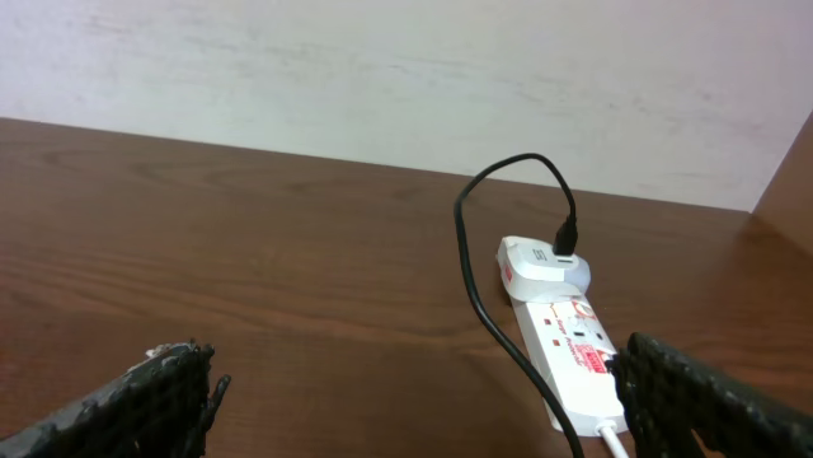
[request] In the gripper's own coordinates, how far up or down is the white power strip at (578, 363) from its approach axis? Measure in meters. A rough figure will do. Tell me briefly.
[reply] You'd move 0.14 m down.
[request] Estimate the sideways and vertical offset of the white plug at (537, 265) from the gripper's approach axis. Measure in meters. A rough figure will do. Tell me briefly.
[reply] Go 0.11 m right and 0.10 m down.
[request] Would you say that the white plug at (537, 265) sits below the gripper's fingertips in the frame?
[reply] No.
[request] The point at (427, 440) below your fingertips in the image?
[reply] Yes.
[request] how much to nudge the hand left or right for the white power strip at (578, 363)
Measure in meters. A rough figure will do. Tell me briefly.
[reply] Roughly 0.13 m right for the white power strip at (578, 363).
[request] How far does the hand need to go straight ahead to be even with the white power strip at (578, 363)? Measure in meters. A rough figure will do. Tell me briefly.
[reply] Approximately 0.16 m.
